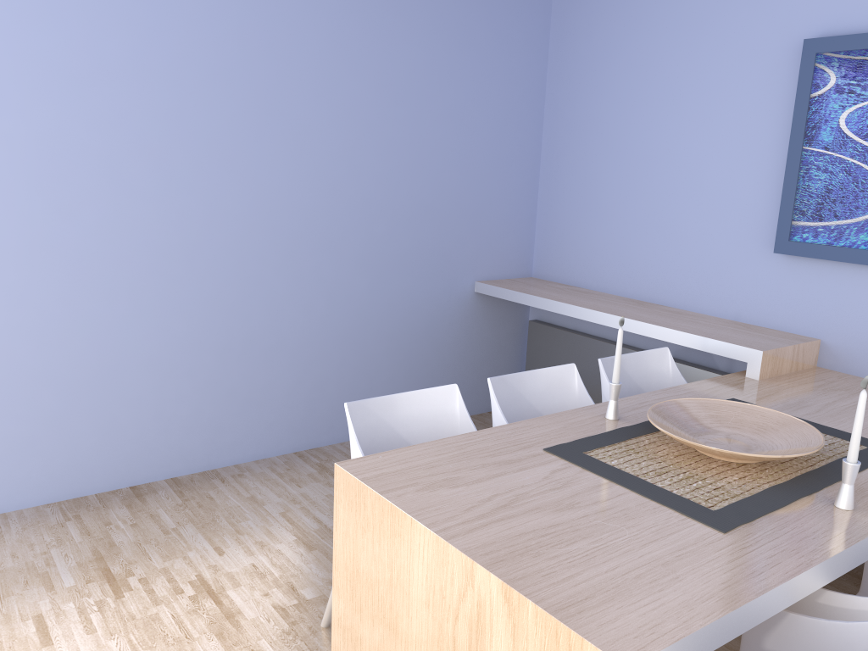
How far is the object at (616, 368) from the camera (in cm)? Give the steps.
Opposite edges: (620, 317), (611, 420)
Actual size ≈ 33.8 cm
Size in the image = √((620 - 611)² + (420 - 317)²) = 103 px
Focal length ≈ 750 px
Distance from the camera = focal length · actual size / size in the image = 750 · 33.8 / 103 = 246.1 cm
